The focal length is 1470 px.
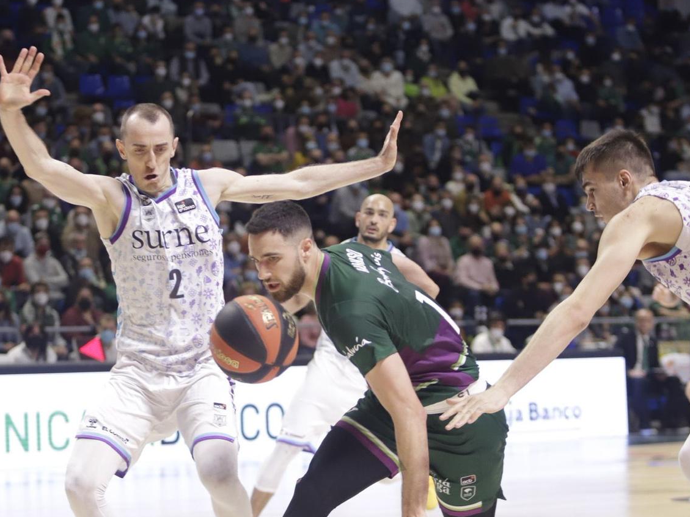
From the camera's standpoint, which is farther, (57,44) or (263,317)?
(57,44)

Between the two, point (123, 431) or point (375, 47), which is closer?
point (123, 431)

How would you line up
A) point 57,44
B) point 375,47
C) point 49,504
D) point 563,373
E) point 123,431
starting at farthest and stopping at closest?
1. point 375,47
2. point 57,44
3. point 563,373
4. point 49,504
5. point 123,431

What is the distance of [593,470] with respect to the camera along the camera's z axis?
13933mm

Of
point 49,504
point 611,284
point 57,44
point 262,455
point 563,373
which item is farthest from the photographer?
point 57,44

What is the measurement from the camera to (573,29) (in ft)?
94.4

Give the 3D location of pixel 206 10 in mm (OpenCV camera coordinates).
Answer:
(-2242, -4034, 23964)

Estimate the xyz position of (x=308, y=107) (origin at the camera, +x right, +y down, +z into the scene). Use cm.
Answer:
(-57, -236, 2311)

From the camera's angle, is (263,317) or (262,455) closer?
(263,317)

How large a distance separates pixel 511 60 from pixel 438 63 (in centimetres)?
129

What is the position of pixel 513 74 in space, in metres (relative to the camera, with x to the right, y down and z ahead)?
(2.98, -3.28, 26.55)

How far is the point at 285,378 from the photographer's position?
1565 cm

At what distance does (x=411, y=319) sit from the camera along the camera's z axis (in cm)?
525

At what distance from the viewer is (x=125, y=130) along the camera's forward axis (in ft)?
19.4

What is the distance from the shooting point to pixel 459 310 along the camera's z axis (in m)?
18.7

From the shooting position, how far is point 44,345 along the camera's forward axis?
15568 mm

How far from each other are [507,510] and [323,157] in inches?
453

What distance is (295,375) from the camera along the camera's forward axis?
15769 millimetres

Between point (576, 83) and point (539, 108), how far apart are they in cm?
124

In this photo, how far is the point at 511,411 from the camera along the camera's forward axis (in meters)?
17.3

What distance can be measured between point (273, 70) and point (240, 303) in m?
17.9

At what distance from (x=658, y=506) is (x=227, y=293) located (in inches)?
312

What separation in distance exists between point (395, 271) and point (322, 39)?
67.0ft
